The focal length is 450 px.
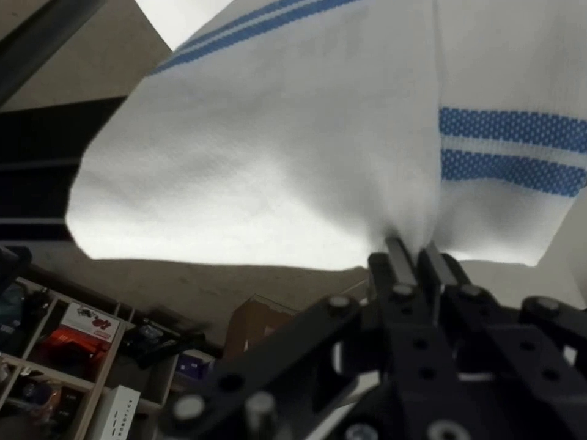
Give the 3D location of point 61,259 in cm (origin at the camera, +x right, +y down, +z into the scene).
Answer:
(-116.1, 19.9, 235.0)

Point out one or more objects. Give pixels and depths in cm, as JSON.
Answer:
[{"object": "black bar", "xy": [0, 171], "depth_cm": 21.1}]

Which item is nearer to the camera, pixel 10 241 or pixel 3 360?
pixel 10 241

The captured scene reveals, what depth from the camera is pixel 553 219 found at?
154 millimetres

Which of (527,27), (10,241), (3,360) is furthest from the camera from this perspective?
(3,360)

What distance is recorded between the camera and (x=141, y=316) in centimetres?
271.1

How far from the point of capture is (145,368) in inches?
97.86

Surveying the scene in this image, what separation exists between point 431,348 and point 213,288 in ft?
7.860

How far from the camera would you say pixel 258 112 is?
0.572ft

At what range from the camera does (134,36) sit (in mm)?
1494

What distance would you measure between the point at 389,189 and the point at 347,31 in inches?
2.63

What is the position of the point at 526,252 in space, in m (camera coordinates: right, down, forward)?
(0.085, 0.012, 0.158)

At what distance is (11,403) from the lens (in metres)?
1.946

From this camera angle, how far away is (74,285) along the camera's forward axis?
2.529m

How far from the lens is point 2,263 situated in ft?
5.320

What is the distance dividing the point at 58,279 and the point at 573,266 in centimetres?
239.2

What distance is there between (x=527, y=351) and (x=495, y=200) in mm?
79

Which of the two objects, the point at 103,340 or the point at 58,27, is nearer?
the point at 58,27
